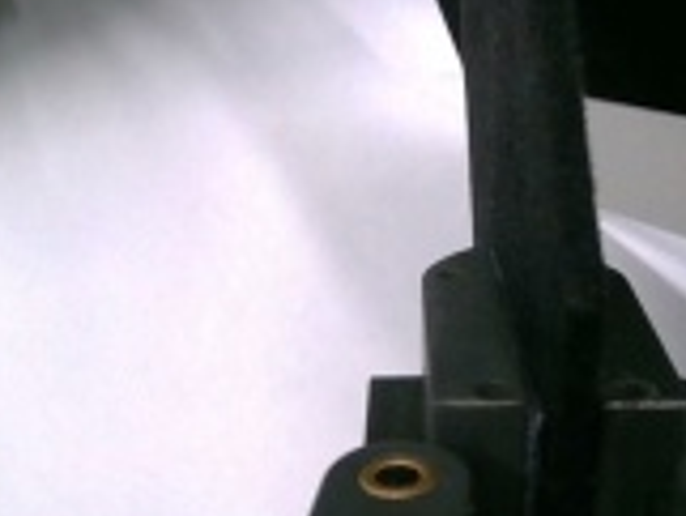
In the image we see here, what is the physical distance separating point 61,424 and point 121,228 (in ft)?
0.20

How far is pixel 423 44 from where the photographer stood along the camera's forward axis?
270mm

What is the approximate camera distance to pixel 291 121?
0.902ft

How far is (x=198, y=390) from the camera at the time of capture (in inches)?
9.12

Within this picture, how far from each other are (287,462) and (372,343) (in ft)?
0.11

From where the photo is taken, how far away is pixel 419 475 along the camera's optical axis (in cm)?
7.2

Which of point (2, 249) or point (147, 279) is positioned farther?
point (2, 249)

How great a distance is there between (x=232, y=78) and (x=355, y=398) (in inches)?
5.19

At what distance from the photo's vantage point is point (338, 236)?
0.24m

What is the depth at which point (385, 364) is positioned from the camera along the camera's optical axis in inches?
8.29

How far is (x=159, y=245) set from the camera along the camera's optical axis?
268 millimetres

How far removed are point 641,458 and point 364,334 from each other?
146 millimetres

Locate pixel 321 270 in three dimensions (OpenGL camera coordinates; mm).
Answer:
(-5, -3, -236)

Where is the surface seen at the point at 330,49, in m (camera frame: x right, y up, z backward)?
(-0.003, 0.064, -0.288)

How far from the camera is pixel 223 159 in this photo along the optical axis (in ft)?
0.91

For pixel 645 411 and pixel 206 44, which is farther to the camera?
pixel 206 44

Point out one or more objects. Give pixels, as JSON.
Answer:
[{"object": "thin strut", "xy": [517, 74]}]

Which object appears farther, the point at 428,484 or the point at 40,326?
the point at 40,326
